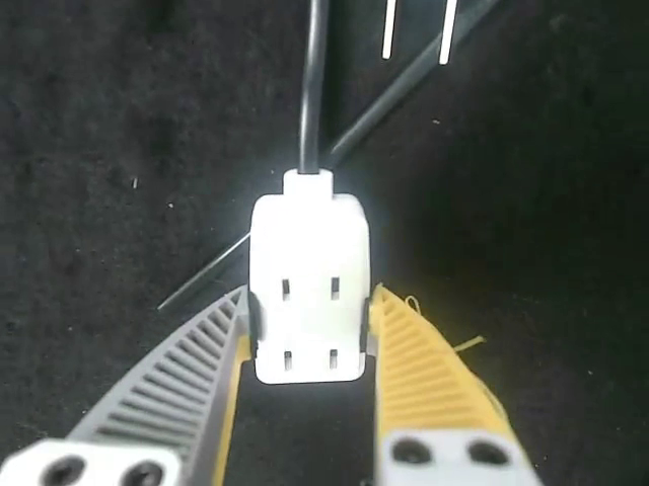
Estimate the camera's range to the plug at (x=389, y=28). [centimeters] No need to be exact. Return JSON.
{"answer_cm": 10}
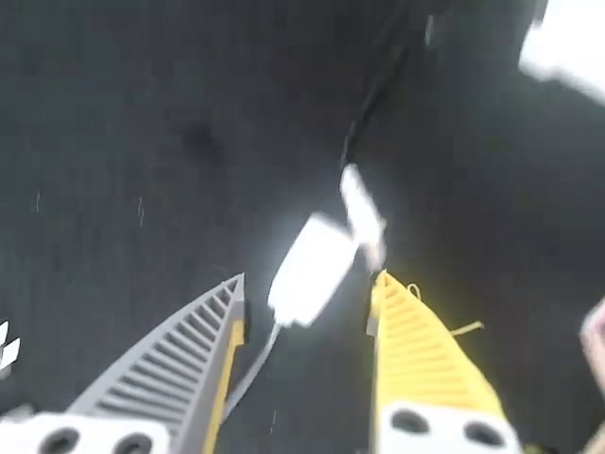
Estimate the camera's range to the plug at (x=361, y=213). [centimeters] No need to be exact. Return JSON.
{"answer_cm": 24}
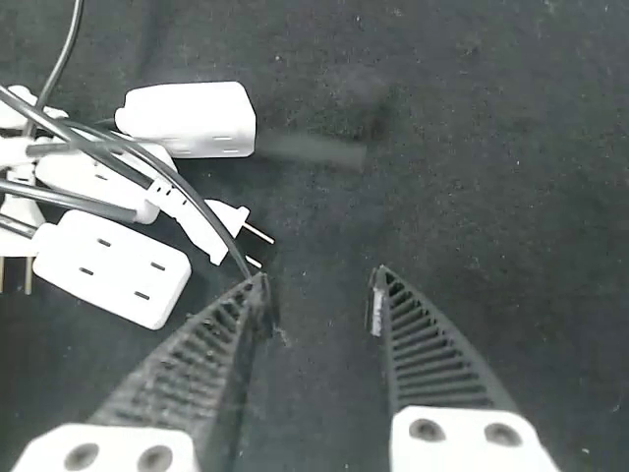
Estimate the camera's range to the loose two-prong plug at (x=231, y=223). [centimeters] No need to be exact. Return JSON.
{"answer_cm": 18}
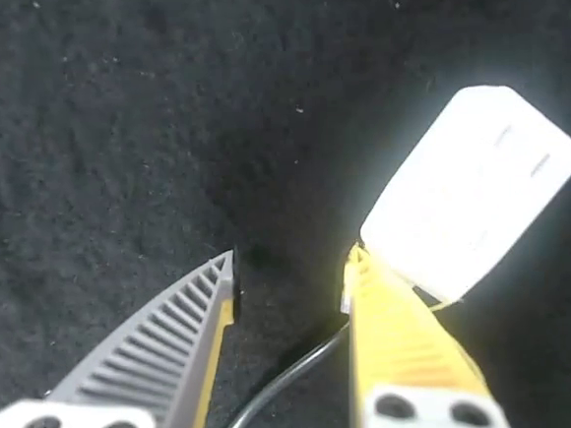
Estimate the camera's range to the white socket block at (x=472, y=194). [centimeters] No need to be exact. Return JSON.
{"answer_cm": 11}
